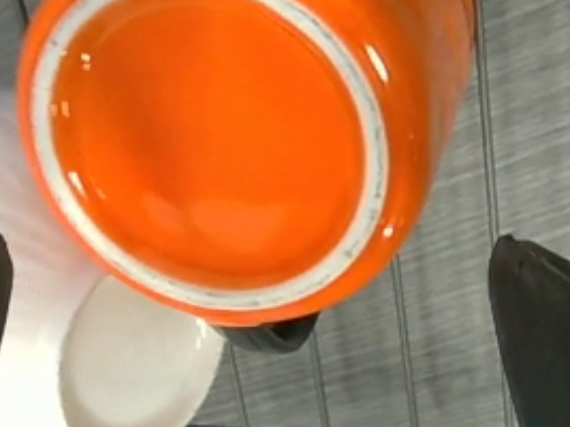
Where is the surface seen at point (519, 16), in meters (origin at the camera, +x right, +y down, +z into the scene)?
(0.066, -0.056, 0.233)

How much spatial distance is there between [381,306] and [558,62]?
102 mm

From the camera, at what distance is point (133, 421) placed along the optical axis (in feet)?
0.68

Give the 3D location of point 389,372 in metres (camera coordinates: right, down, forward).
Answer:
(0.037, 0.056, 0.302)

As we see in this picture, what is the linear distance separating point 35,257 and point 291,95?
0.07 m

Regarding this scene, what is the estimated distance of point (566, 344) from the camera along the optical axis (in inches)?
4.56

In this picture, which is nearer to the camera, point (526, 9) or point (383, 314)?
point (526, 9)

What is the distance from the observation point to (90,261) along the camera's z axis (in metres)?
0.19

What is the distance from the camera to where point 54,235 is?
184 mm

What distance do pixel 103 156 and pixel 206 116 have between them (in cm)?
2.4

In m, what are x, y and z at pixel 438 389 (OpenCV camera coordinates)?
(0.053, 0.061, 0.299)

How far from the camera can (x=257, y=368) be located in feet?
1.04

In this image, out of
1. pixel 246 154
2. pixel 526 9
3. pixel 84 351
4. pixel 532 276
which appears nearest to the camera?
pixel 532 276

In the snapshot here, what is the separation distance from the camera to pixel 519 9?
232 millimetres

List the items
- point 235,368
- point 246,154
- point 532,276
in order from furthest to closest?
point 235,368 → point 246,154 → point 532,276

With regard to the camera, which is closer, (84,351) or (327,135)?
(327,135)

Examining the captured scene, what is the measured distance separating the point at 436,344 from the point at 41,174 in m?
0.17

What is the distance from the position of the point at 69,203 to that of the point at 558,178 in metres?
0.15

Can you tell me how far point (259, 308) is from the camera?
168 millimetres

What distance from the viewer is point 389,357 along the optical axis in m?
0.30

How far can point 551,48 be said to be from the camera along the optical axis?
0.23 metres

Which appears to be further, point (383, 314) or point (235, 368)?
point (235, 368)

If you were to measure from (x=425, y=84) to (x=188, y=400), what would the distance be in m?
0.11
